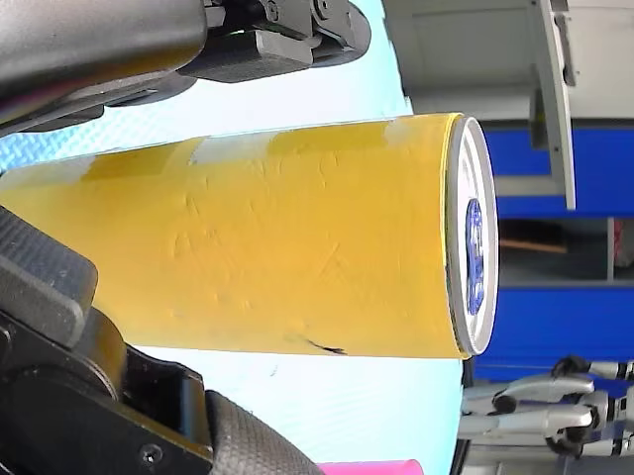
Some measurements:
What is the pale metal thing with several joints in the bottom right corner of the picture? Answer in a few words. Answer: Probably a robot arm
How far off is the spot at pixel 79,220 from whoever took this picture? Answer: approx. 146mm
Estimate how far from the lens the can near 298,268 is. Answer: approx. 122mm
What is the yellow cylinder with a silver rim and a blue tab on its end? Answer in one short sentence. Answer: It is a drink can with a yellow covering.
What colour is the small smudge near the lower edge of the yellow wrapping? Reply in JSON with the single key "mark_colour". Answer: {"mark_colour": "black"}
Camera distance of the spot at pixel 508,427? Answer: approx. 1834mm
